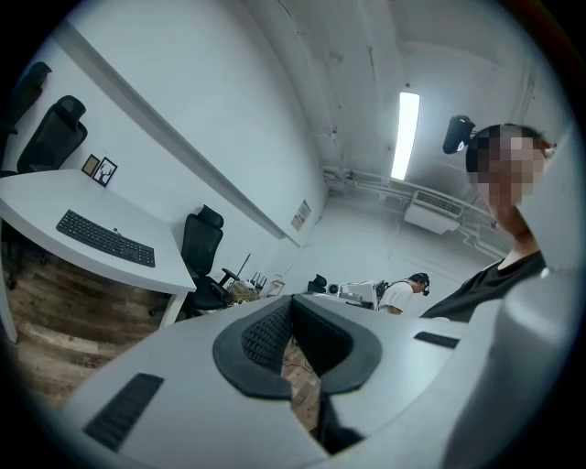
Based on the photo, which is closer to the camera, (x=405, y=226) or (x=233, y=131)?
(x=233, y=131)

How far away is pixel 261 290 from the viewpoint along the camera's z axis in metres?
2.22

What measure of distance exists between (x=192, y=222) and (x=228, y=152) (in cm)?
75.0

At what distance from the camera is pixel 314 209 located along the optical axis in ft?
9.42

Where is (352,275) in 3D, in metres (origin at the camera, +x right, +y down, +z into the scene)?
(1.135, 0.816, 2.321)

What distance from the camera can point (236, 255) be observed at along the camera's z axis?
1.85 meters

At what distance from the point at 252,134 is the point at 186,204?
1001 millimetres

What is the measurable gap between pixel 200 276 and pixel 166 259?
84.2cm

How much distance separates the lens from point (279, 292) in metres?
2.19

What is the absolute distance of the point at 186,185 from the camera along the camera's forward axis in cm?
109.8

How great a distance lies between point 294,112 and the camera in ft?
5.11

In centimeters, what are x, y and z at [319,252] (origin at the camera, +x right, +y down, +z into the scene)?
(58.1, 44.7, 276.0)

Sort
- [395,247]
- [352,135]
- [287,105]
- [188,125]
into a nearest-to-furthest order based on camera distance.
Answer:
[188,125] → [287,105] → [352,135] → [395,247]

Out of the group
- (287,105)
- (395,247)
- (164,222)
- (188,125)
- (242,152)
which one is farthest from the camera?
(395,247)

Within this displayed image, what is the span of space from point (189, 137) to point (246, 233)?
51.83 inches

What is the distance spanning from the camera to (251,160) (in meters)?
1.40

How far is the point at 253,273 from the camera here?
224.4 cm

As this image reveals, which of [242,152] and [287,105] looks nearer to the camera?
[242,152]

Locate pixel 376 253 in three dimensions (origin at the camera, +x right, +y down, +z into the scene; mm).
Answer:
(1608, 426, 2315)

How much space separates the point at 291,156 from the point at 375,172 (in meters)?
1.50

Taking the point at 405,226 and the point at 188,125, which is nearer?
the point at 188,125

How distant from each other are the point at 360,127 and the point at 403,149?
2.365 feet

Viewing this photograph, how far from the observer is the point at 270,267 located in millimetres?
2509
